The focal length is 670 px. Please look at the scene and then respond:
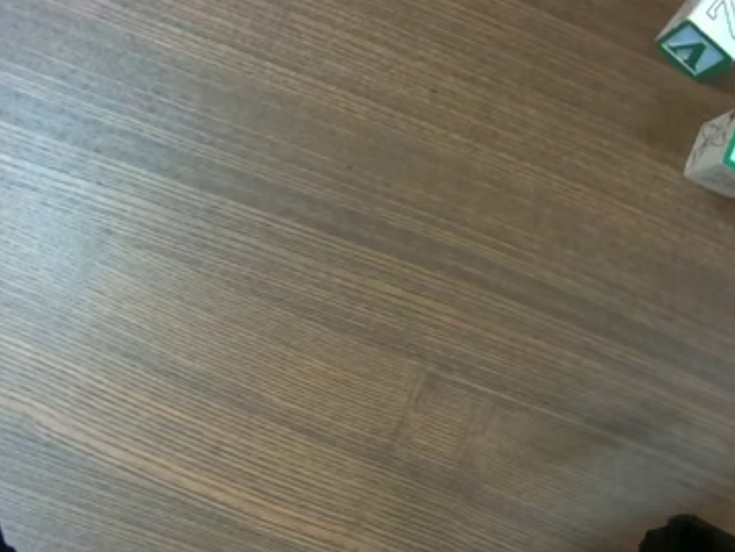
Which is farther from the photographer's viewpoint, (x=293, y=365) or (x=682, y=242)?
(x=682, y=242)

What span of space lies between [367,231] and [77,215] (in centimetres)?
13.7

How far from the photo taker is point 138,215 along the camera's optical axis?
0.312 m

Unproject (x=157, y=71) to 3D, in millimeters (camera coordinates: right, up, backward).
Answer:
(-100, 97, -317)

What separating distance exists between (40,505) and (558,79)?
1.062ft

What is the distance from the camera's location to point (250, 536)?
310 millimetres

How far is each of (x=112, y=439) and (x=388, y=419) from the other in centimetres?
13.1

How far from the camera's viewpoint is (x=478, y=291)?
0.330 meters

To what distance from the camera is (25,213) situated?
1.001 feet

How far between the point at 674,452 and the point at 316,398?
18.3 cm

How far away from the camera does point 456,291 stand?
0.329 m

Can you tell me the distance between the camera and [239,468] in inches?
12.24

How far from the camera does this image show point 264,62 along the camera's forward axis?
1.061 ft

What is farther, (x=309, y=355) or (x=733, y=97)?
(x=733, y=97)

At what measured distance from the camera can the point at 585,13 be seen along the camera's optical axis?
1.131 feet

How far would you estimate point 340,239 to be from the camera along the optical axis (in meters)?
0.323

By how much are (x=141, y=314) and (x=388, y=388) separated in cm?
12.2

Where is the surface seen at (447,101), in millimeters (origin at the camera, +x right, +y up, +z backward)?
(39, 84, -333)

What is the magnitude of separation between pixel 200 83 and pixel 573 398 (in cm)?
23.7

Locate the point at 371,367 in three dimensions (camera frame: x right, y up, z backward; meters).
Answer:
(0.002, -0.044, -0.321)
